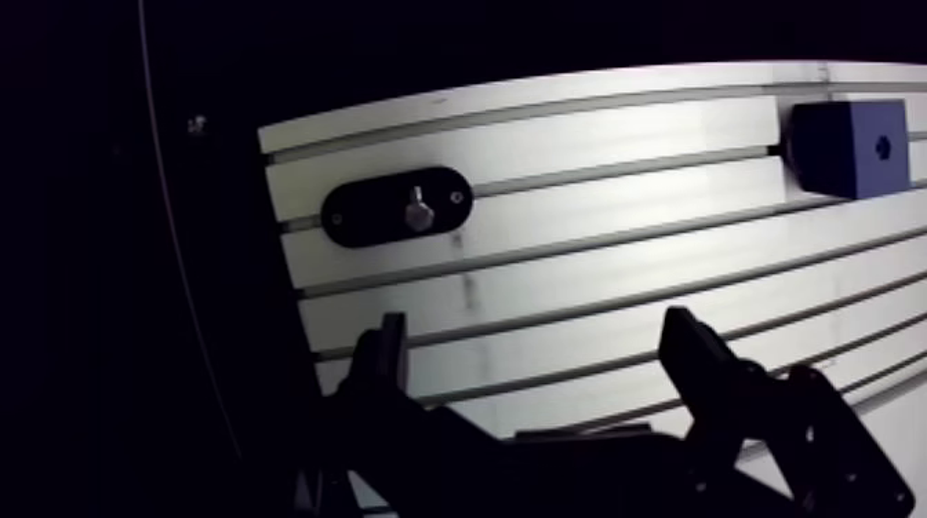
Question: Planning a pinch grasp: is the black oval holder narrower than the 0.02 meters finger gap? Write 1 for yes and 0 for no.
Answer: 0

Question: The length of the black oval holder is what, in m?
Answer: 0.105 meters

Question: Measure the blue block located at column 849, row 148 to the black oval holder located at column 397, row 207, straight line. Use m.
Answer: 0.338 meters

